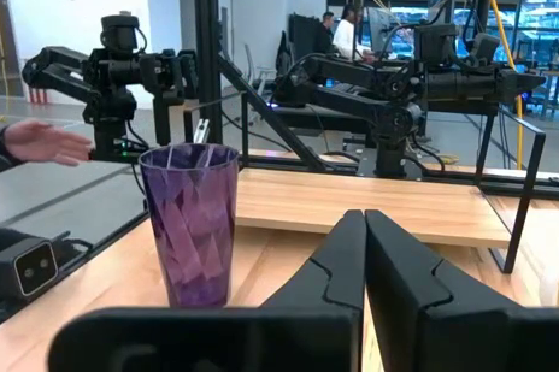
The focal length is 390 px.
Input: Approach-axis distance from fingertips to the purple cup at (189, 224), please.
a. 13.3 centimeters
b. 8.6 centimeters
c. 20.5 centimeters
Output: c.
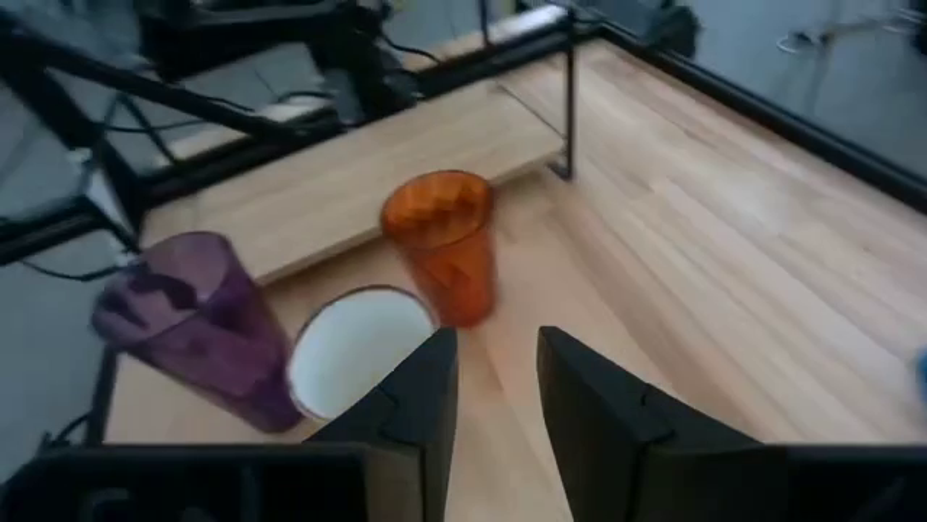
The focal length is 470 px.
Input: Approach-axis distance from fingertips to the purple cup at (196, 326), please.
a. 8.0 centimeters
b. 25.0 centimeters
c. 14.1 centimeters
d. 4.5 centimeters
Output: c.
